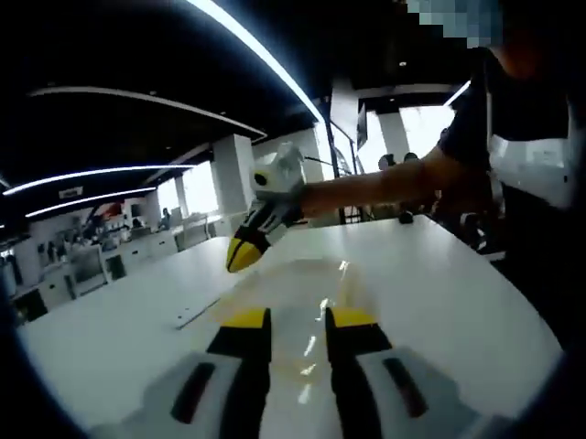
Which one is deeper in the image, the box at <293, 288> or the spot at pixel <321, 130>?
Looks like the spot at pixel <321, 130>.

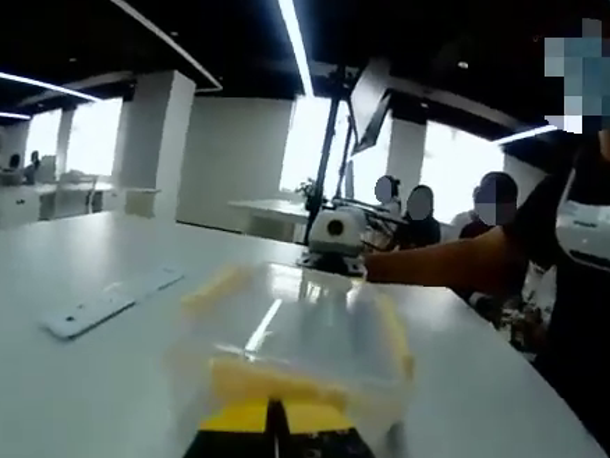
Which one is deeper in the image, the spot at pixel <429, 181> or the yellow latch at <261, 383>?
Looks like the spot at pixel <429, 181>.

